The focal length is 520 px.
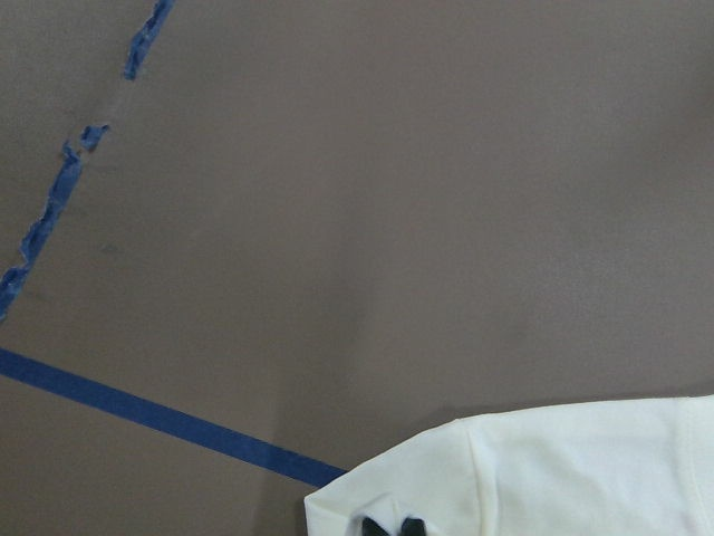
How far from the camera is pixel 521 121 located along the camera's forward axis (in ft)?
0.900

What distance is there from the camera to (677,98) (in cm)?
28.9

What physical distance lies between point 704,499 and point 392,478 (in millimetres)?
143

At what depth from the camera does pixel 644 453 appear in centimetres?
23.4

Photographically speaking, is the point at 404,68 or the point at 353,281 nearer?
the point at 353,281

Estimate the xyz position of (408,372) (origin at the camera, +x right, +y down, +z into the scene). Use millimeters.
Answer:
(23, 46, 234)

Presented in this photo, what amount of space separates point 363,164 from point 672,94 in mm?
182

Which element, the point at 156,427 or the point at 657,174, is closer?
the point at 156,427

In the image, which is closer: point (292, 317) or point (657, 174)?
point (292, 317)

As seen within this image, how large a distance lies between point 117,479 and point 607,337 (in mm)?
227

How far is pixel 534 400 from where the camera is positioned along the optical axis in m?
0.237

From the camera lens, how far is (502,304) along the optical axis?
0.247 metres

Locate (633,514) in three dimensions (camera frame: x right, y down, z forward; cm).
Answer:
(12.1, 10.7, 22.6)

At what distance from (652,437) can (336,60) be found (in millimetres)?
239

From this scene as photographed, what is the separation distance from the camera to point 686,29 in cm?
30.2

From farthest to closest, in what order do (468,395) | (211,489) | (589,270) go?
(589,270), (468,395), (211,489)

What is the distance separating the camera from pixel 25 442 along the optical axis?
0.211 meters

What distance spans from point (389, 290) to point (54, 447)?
0.156m

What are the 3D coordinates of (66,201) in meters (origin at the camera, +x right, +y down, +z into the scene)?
(-0.134, -0.032, 0.239)

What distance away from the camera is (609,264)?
258 millimetres

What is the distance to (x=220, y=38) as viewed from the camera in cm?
26.9

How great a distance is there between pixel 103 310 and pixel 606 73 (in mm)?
287

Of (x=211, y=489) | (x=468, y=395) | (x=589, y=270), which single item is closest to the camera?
(x=211, y=489)
